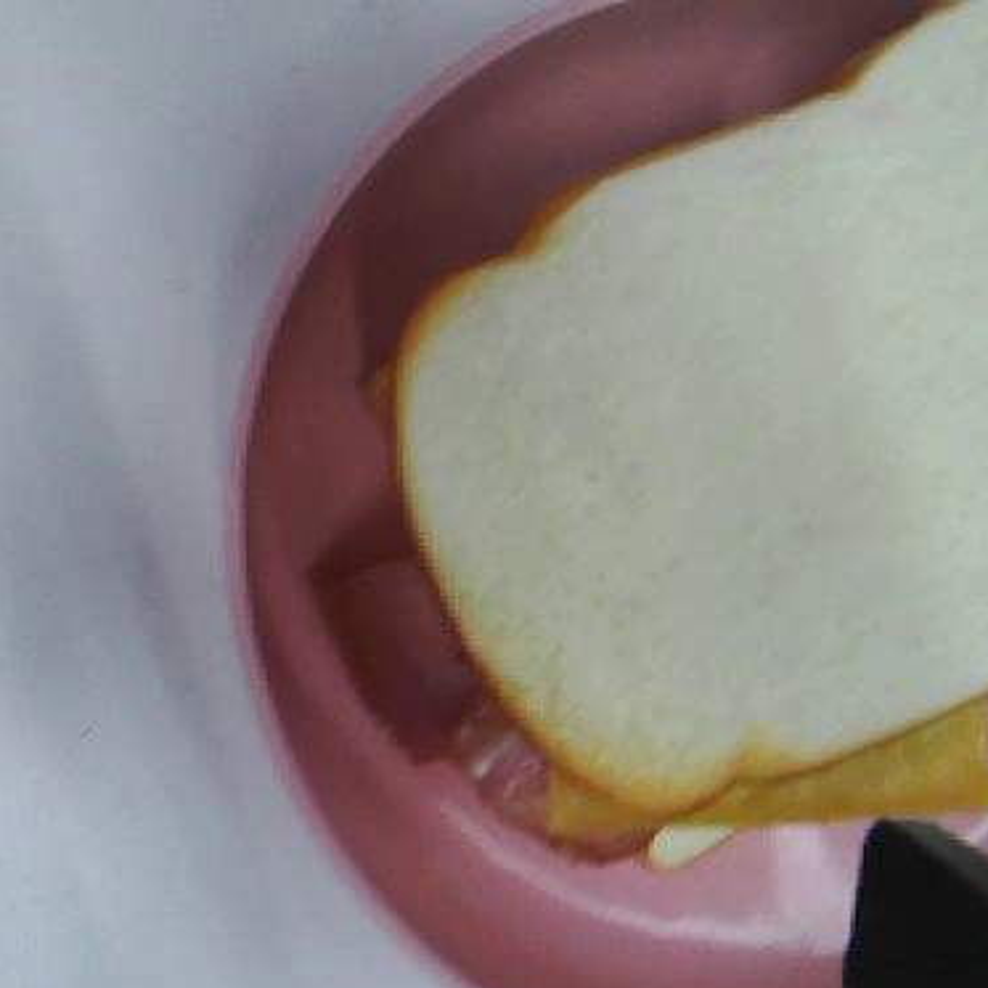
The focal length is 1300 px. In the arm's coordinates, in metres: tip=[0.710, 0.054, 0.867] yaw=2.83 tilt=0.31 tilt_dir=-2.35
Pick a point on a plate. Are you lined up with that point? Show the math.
Plate: at (697, 973)
Going straight down, the gripper lands at: (268, 704)
Error right in the image: about 0.088 m
Error up in the image: about -0.059 m
Image right, in the arm's axes = (cos(yaw), sin(yaw)) = (cos(2.83), sin(2.83)) = (-0.952, 0.307)
Image up, in the arm's axes = (-sin(yaw), cos(yaw)) = (-0.307, -0.952)
Move = error right * image right + error up * image up = 0.088 * (-0.952, 0.307) + (-0.059) * (-0.307, -0.952) = (-0.066, 0.083) m
Target = tip + move = (0.710, 0.054) + (-0.066, 0.083) = (0.644, 0.137) m
Distance to move = sqrt((-0.066)^2 + 0.083^2) = 0.106 m
Lined up (within 0.02 m)? 0.106 >= 0.02, so no
